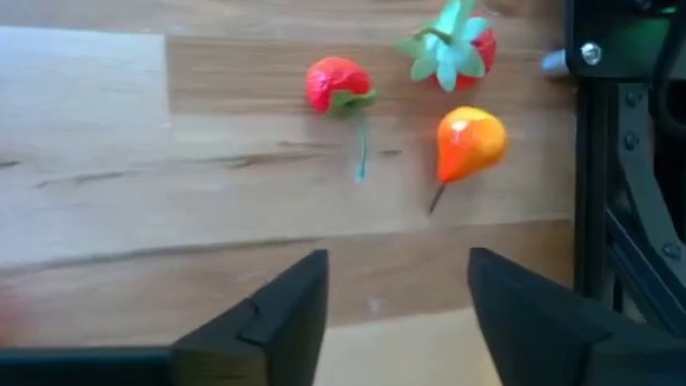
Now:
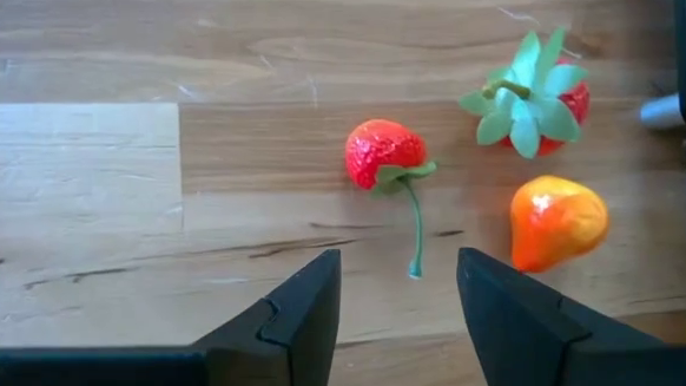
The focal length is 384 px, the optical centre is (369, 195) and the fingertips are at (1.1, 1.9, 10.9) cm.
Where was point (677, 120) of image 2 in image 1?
[565, 70]
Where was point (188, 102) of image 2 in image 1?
[172, 34]
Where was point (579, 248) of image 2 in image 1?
[485, 162]
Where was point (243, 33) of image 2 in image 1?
out of view
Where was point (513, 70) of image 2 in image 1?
[440, 21]
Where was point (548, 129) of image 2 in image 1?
[463, 68]
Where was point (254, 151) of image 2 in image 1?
[230, 79]
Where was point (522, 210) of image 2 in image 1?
[445, 134]
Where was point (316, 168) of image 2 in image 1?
[283, 95]
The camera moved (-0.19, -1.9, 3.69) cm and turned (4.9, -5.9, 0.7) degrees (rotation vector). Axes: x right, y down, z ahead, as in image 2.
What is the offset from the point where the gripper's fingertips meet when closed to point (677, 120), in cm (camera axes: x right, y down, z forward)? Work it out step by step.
In image 1: (565, 70)
Lens distortion: small
Corrected for the turn = (565, 70) rotated by (-4.9, 5.9, -0.7) degrees = (611, 96)
Parallax in x = 611 - 677 = -66 px
Pixels from centre = 611 - 369 = 242 px
Depth = (focal length * move right - pixels from centre * move ahead) / parallax = (384 * (-0.19) - 242 * 3.69) / (-66) = (-72.96 - 892.98) / (-66) = -965.94 / (-66) = 14.6 cm
Right of the camera = (x - centre x) * depth / focal length = (677 - 369) * 14.6 / 384 = 11.7 cm
Down from the camera = (y - centre y) * depth / focal length = (120 - 195) * 14.6 / 384 = -2.9 cm
Offset = (right, down, depth) - fingertips = (11.7, -2.9, 14.6) - (1.1, 1.9, 10.9) = (10.6, -4.8, 3.7) cm
Between the fingers? no
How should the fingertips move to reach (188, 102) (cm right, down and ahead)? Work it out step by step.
In image 1: (172, 34)
Lens distortion: small
Corrected for the turn = (172, 34) rotated by (-4.9, 5.9, -0.7) degrees = (223, 80)
Parallax in x = 223 - 188 = 35 px
Pixels from centre = 223 - 369 = -146 px
Depth = (focal length * move right - pixels from centre * move ahead) / parallax = (384 * (-0.19) - (-146) * 3.69) / 35 = (-72.96 - (-538.74)) / 35 = 465.78 / 35 = 13.3 cm
Right of the camera = (x - centre x) * depth / focal length = (188 - 369) * 13.3 / 384 = -6.3 cm
Down from the camera = (y - centre y) * depth / focal length = (102 - 195) * 13.3 / 384 = -3.2 cm
Offset = (right, down, depth) - fingertips = (-6.3, -3.2, 13.3) - (1.1, 1.9, 10.9) = (-7.4, -5.1, 2.4) cm
Between the fingers? no
